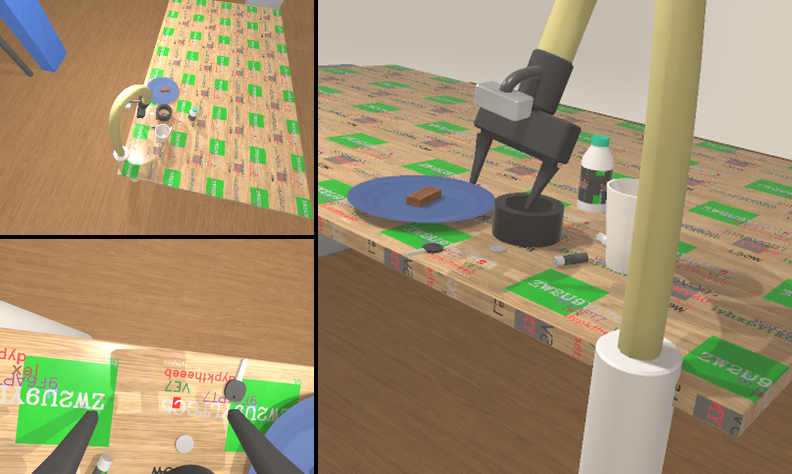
- larger camera distance the coin near (184, 443) or the surface at (131, 258): the surface at (131, 258)
- spatial distance the coin near (184, 443) to the surface at (226, 280): 1.099 meters
- depth to the key near (237, 384): 0.236 meters
- the surface at (226, 280) depth from viewpoint: 1.109 meters
- estimated depth of the surface at (263, 275): 1.145 meters
- estimated depth of the surface at (99, 351): 0.212 meters
- depth reading for the surface at (187, 346): 1.087 meters
- nearer item, the surface at (17, 363) vs the surface at (139, 309): the surface at (17, 363)
